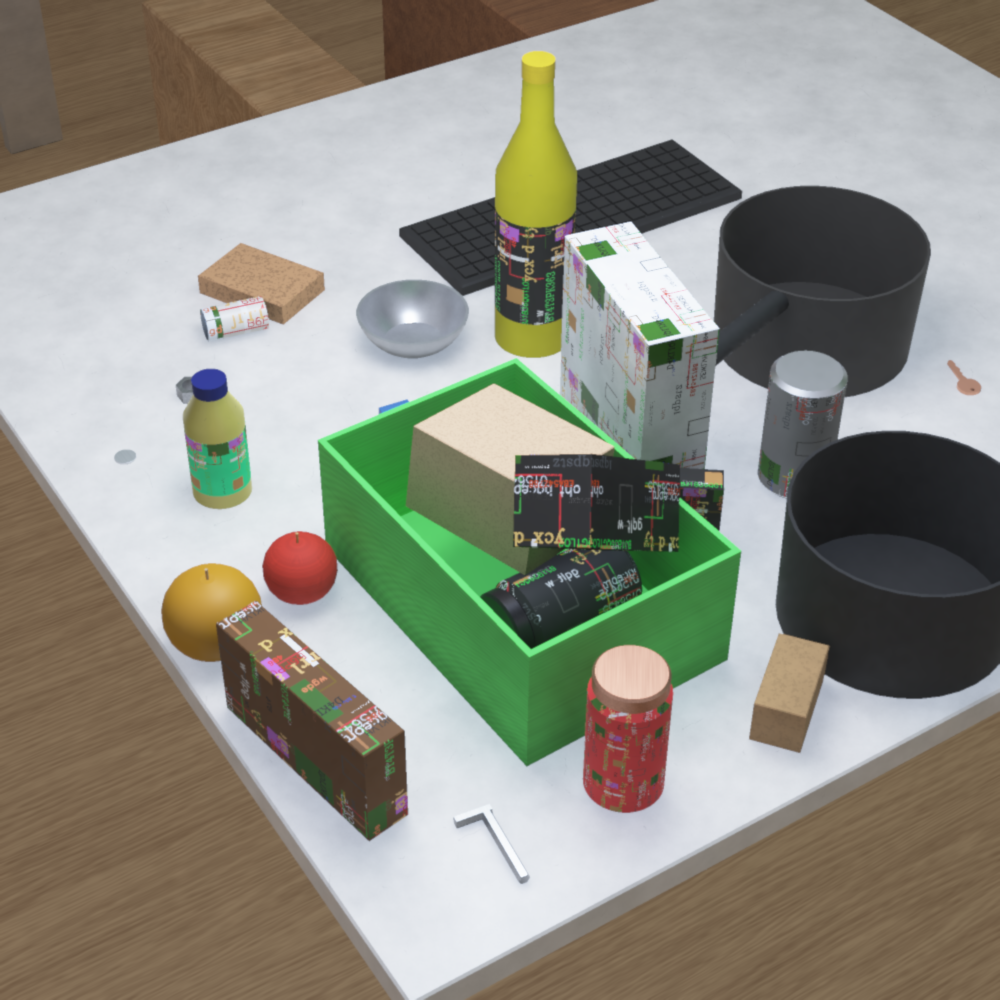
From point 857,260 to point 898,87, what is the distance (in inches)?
17.87

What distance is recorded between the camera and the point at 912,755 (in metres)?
1.44

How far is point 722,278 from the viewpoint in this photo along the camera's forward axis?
1.75 m

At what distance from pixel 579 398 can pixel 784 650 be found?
0.33 metres

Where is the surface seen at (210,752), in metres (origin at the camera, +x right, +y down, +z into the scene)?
(-0.380, 0.332, 2.410)

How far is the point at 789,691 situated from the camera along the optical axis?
1.40m

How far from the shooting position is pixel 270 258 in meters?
1.88

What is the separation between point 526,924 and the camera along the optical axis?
4.233 feet

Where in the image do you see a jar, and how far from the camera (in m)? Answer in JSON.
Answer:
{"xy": [627, 728], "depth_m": 1.298}

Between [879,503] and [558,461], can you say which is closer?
[558,461]

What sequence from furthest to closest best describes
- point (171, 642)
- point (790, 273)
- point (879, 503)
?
point (790, 273), point (879, 503), point (171, 642)

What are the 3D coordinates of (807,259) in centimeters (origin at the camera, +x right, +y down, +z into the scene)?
(31.4, -24.5, 187.0)

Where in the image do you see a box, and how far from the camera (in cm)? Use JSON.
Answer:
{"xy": [262, 280], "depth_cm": 185.1}

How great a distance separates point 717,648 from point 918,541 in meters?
0.24

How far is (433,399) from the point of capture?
1.55 meters

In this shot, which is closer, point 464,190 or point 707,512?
point 707,512

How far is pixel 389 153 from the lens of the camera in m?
2.08

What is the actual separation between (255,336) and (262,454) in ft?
0.61

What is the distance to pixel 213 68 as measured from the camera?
9.073ft
